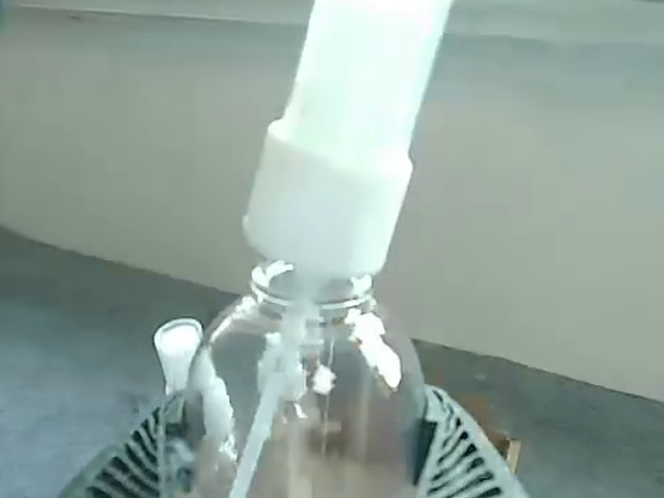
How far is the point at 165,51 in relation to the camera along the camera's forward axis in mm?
556

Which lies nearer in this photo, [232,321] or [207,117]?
[232,321]

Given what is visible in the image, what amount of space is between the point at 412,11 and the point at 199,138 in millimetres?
509

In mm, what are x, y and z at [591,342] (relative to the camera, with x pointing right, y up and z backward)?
(193, -70, -473)

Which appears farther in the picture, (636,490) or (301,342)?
(636,490)

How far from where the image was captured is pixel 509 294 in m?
0.489

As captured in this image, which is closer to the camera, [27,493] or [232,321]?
[232,321]

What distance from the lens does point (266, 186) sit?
3.75 inches

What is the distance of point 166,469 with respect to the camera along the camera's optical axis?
0.099 m

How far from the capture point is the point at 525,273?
0.480 m

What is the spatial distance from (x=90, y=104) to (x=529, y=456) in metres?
0.493

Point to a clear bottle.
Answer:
(313, 452)

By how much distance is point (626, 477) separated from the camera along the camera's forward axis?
385mm

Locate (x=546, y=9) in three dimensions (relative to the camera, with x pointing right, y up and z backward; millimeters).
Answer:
(128, 143, -391)

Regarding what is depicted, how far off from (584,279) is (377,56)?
0.420m

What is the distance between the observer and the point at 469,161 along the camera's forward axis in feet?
1.551

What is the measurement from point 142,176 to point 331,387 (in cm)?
55.0

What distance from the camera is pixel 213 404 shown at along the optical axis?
105 mm
